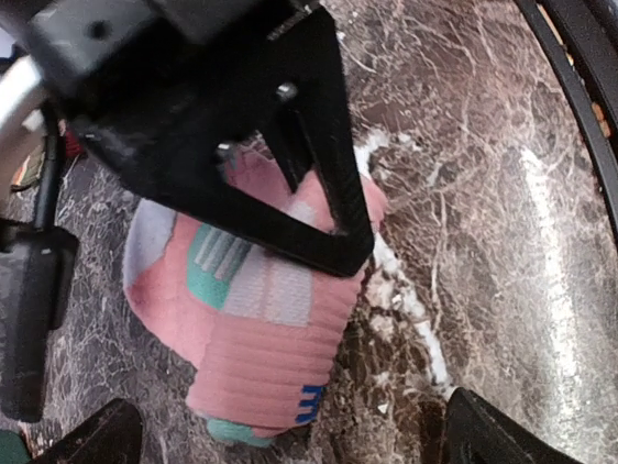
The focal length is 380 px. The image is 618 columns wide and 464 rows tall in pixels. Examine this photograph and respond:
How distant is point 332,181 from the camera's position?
4.28 inches

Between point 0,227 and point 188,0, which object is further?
point 0,227

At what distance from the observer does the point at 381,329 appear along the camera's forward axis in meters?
0.14

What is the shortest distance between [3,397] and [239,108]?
90 millimetres

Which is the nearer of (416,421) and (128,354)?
(416,421)

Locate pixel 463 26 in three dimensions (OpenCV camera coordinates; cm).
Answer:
(8.1, -10.4, 16.3)

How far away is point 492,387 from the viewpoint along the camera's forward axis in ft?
0.39

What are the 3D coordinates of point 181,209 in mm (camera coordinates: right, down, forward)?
(-28, -5, 80)

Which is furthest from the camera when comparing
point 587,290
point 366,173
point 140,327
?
point 140,327

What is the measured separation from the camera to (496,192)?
0.450 feet

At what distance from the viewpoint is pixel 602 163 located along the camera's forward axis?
0.399ft

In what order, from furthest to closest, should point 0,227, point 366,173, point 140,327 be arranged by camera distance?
point 140,327 → point 366,173 → point 0,227

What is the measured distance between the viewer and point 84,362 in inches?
7.55

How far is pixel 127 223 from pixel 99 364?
86mm

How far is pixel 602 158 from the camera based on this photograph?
0.12 meters

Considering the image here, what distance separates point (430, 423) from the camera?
12.2cm

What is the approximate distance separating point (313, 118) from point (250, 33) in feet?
0.10

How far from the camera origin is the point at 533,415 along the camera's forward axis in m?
0.11

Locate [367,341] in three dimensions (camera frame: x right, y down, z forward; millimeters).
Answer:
(23, 42, 140)

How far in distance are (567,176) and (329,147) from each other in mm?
102

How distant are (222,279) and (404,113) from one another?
108mm

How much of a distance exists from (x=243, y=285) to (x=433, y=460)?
0.312 ft

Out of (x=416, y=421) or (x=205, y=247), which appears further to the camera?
(x=205, y=247)
